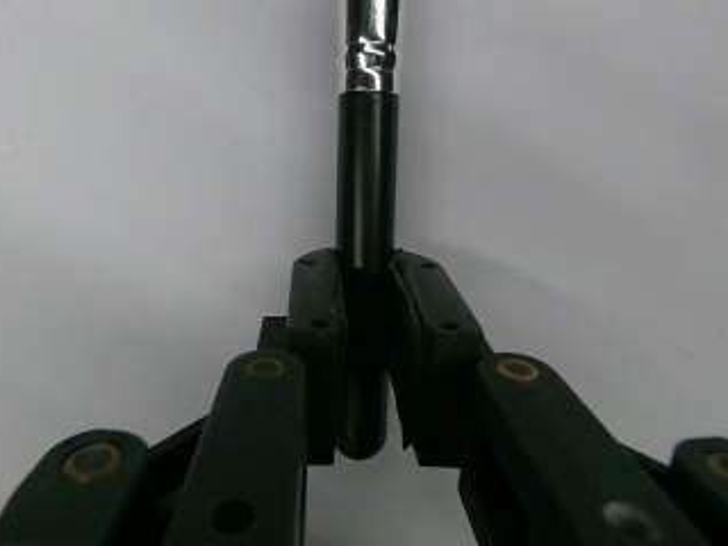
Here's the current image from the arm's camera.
Which of these is closer to the viewer: the black handle at (367, 180) or the point at (351, 506)?

Between the black handle at (367, 180) and the point at (351, 506), the lens is nearest to the black handle at (367, 180).

the point at (28, 35) or the point at (410, 296) nearer to camera

Checking the point at (28, 35) against the point at (410, 296), the one with less depth is the point at (410, 296).

What is the true 3D distance from the point at (32, 374) to the black handle at (367, 180)?

A string stretched from the point at (32, 374) to the black handle at (367, 180) would measure 10.0 cm.

